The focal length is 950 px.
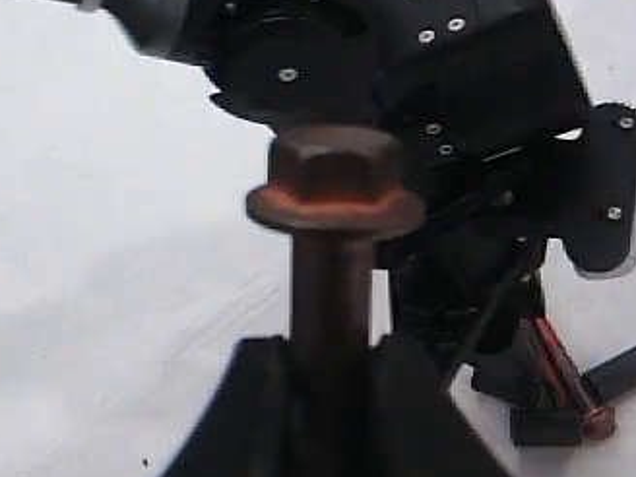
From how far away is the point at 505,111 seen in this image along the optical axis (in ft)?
1.12

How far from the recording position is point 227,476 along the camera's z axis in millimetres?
87

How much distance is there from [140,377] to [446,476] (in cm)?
47.2

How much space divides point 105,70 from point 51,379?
0.736 feet

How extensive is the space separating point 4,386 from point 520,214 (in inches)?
12.65

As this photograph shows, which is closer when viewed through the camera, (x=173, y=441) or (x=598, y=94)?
(x=173, y=441)

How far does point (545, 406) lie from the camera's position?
0.50m

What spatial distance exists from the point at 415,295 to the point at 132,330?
0.688ft

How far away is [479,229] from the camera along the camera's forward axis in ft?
1.25

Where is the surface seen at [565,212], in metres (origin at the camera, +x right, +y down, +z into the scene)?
(0.097, -0.010, 0.374)

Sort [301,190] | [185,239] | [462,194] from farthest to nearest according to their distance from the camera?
[185,239] → [462,194] → [301,190]

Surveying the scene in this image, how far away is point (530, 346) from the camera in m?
0.51

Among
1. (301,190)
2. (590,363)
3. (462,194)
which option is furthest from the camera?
(590,363)

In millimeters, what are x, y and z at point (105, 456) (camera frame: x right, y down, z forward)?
(-112, 113, 523)

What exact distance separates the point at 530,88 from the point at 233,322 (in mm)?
268

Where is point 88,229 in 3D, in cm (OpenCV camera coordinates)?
(-14.3, -0.6, 59.5)

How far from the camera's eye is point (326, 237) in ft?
0.33

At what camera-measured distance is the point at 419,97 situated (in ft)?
1.11

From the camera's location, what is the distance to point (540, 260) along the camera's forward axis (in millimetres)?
409

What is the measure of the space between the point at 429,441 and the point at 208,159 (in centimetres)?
53.0

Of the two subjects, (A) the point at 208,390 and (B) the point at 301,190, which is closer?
(B) the point at 301,190

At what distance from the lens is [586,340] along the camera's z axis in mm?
523

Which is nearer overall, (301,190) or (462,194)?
(301,190)
